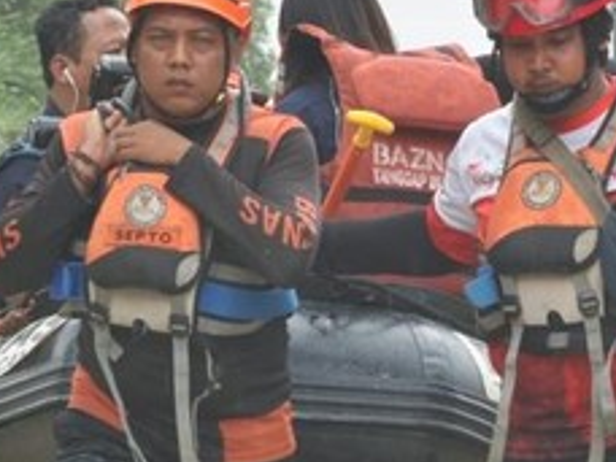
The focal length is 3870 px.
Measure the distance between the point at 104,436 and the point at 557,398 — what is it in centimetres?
107

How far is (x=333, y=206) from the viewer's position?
976cm

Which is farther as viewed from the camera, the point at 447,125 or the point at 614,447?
the point at 447,125

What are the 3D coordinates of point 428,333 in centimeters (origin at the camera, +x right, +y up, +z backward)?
(31, -27, -1006)

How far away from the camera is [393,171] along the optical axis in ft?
32.1

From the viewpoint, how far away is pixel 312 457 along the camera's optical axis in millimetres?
9837

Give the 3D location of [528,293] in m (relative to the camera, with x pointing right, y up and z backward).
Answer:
(0.46, -0.13, -8.08)

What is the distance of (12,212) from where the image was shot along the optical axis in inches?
342

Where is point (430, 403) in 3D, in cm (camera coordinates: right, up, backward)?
(32, -44, -993)

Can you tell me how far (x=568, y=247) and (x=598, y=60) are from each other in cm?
51

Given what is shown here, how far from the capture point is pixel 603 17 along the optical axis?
8.30m

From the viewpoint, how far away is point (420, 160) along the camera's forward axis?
9.79 meters

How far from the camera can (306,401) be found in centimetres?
983

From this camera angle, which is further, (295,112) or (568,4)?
(295,112)

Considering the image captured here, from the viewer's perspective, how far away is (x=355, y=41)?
10024 millimetres

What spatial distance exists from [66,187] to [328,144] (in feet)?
5.21

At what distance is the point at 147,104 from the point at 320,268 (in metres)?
1.47

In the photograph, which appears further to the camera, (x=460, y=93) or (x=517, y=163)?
(x=460, y=93)

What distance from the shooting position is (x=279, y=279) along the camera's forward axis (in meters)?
8.37

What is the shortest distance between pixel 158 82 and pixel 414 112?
1.29 metres

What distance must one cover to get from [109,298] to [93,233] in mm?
147
